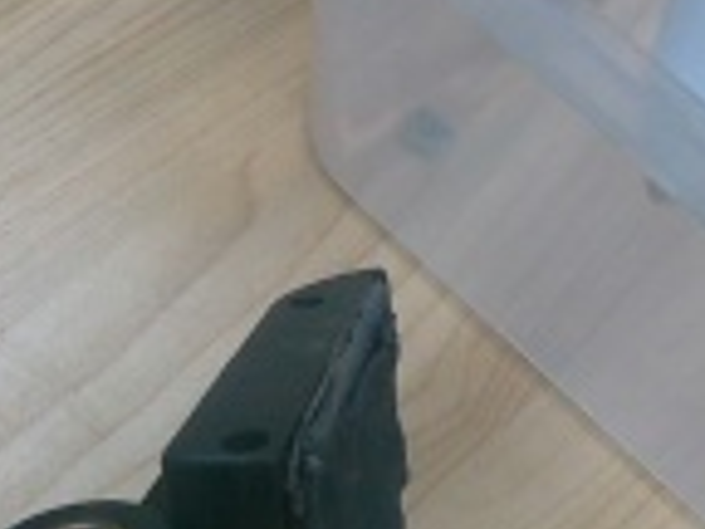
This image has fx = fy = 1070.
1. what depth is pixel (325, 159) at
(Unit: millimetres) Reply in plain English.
252mm or so.
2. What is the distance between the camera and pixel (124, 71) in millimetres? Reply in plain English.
Looks like 264mm.
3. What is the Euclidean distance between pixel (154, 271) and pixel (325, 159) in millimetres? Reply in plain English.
About 45mm apart.
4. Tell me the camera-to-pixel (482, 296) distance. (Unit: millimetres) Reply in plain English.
Its depth is about 235mm.
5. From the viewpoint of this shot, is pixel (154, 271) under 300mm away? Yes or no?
Yes
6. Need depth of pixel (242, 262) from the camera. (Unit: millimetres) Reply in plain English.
Roughly 245mm.
